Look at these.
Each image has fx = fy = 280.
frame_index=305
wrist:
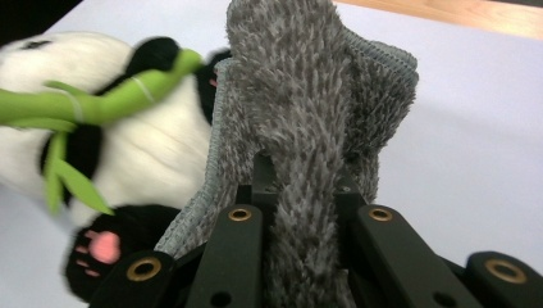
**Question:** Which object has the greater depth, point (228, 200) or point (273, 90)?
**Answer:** point (228, 200)

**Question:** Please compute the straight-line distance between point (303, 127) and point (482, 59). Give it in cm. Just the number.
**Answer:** 27.1

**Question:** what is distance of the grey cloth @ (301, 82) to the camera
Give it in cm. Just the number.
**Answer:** 8.6

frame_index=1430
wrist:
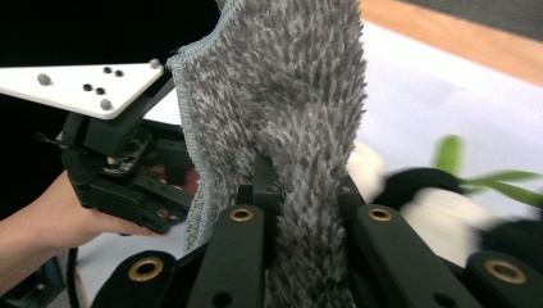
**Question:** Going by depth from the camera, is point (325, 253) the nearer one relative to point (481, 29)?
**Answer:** Yes.

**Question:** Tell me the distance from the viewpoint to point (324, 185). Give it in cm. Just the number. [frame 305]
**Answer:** 7.9

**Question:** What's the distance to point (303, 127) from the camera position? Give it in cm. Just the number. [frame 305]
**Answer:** 8.3

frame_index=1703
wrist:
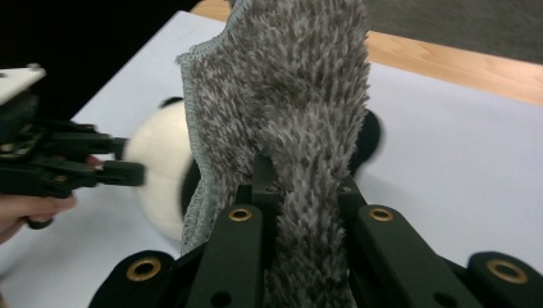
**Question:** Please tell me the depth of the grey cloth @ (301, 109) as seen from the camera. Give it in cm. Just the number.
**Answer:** 8.9

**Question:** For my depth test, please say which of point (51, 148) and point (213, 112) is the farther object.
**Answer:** point (51, 148)

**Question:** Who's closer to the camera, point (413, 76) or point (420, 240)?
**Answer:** point (420, 240)

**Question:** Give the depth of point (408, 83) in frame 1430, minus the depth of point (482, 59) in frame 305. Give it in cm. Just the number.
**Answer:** 5.8

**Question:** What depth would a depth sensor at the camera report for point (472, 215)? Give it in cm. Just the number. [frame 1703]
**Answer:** 24.7

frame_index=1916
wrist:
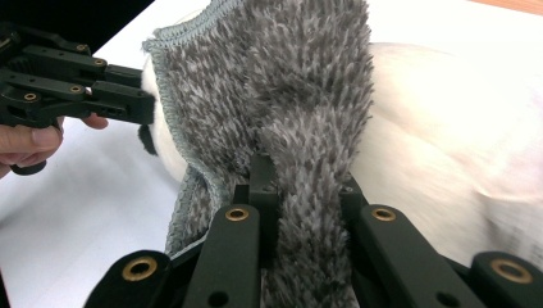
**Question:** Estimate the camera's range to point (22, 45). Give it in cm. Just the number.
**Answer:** 18.2

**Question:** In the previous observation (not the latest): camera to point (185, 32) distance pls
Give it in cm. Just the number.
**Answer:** 51.2

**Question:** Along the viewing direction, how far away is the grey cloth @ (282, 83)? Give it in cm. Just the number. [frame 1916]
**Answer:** 9.4

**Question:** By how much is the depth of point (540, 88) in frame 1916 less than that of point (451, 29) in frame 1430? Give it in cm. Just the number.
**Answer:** 15.1

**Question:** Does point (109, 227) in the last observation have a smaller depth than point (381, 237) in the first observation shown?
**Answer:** No.

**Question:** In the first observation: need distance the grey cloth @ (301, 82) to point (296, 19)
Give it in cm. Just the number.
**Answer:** 2.2

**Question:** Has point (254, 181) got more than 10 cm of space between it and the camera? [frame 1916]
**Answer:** No.

